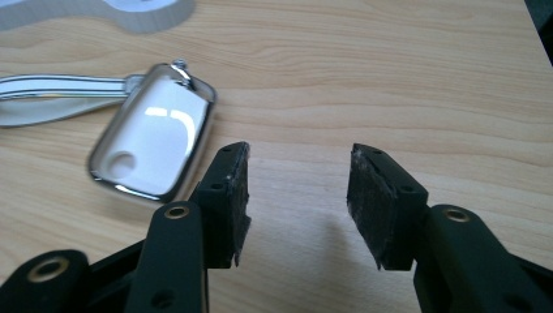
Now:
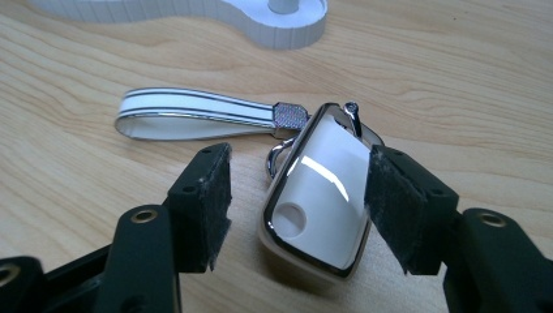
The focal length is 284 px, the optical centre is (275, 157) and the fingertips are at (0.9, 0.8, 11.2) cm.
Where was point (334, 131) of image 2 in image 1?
[168, 88]
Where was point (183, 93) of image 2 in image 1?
[34, 77]
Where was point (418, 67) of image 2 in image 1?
[275, 27]
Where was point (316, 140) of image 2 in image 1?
[149, 97]
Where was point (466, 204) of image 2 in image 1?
[300, 133]
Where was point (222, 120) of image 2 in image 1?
[73, 96]
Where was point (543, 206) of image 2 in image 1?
[368, 123]
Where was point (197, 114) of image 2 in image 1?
[47, 93]
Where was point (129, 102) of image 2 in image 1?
out of view
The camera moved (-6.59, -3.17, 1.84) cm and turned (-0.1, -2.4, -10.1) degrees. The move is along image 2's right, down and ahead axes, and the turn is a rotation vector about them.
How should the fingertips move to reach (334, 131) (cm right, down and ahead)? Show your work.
Same point in image 1: (168, 88)
Lens distortion: small
Corrected for the turn = (168, 88) rotated by (0.1, 2.4, 10.1) degrees = (195, 72)
Shift in x = 195 − 334 = -139 px
Pixels from centre = 195 − 275 = -80 px
Depth = (focal length × move right − pixels from centre × move ahead) ÷ shift = (284 × (-6.59) − (-80) × 1.84) ÷ (-139) = (-1871.56 − (-147.2)) ÷ (-139) = -1724.36 ÷ (-139) = 12.4 cm
Right of the camera = (x − centre x) × depth ÷ focal length = (334 − 275) × 12.4 ÷ 284 = 2.6 cm
Down from the camera = (y − centre y) × depth ÷ focal length = (131 − 157) × 12.4 ÷ 284 = -1.1 cm
From the fingertips = (right, down, depth) − fingertips = (2.6, -1.1, 12.4) − (0.9, 0.8, 11.2) = (1.7, -1.9, 1.2) cm
If I closed now, would that point be between the fingertips? no
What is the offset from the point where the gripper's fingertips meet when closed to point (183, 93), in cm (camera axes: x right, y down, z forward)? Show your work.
Same point in image 1: (34, 77)
Lens distortion: small
Corrected for the turn = (34, 77) rotated by (0.1, 2.4, 10.1) degrees = (71, 40)
Shift in x = 71 − 183 = -112 px
Pixels from centre = 71 − 275 = -204 px
Depth = (focal length × move right − pixels from centre × move ahead) ÷ shift = (284 × (-6.59) − (-204) × 1.84) ÷ (-112) = (-1871.56 − (-375.36)) ÷ (-112) = -1496.2 ÷ (-112) = 13.4 cm
Right of the camera = (x − centre x) × depth ÷ focal length = (183 − 275) × 13.4 ÷ 284 = -4.3 cm
Down from the camera = (y − centre y) × depth ÷ focal length = (93 − 157) × 13.4 ÷ 284 = -3.0 cm
From the fingertips = (right, down, depth) − fingertips = (-4.3, -3.0, 13.4) − (0.9, 0.8, 11.2) = (-5.2, -3.8, 2.2) cm
If I closed now, would that point be between the fingertips? no
